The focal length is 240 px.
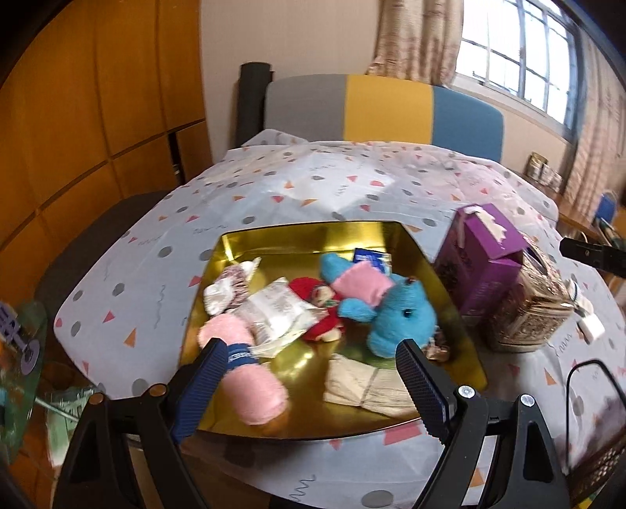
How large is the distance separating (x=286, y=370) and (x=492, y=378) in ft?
0.807

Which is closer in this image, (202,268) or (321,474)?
(321,474)

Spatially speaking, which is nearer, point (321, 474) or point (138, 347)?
point (321, 474)

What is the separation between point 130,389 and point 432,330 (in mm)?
347

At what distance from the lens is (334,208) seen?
0.466 m

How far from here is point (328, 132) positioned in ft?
2.982

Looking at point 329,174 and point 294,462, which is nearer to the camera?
point 294,462

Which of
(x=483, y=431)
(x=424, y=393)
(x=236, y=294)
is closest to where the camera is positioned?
(x=483, y=431)

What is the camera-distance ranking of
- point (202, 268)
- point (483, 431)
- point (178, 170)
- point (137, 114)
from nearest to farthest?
point (483, 431) < point (202, 268) < point (137, 114) < point (178, 170)

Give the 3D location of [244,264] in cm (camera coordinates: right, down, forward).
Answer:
(-8.5, -1.2, 30.1)

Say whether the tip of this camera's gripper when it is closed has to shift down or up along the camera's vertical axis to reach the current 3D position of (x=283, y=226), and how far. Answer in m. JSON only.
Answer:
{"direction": "up", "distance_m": 0.104}

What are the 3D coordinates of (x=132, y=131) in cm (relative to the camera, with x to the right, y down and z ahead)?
(-78.1, -62.4, 69.8)

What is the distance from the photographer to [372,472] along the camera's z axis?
0.154 metres

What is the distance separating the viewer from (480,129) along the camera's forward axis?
2.367 ft

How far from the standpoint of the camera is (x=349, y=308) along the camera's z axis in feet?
0.741

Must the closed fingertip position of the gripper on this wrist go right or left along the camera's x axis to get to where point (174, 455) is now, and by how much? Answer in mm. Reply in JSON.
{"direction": "left", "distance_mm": 36}

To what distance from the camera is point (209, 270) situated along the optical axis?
287 mm

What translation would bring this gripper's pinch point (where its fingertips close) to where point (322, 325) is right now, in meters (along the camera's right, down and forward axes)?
(0.012, 0.017, 0.106)

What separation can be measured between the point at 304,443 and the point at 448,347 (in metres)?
0.179

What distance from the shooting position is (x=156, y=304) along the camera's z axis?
306mm

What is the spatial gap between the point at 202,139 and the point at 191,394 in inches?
61.29

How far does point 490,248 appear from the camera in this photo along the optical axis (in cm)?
19.3

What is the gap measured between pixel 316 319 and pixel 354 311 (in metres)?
0.038

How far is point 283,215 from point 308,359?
0.984ft

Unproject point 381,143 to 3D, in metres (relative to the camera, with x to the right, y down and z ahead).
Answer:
(0.294, -0.542, 0.869)

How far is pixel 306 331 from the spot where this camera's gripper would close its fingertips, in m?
0.115

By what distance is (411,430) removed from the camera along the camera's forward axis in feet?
0.587
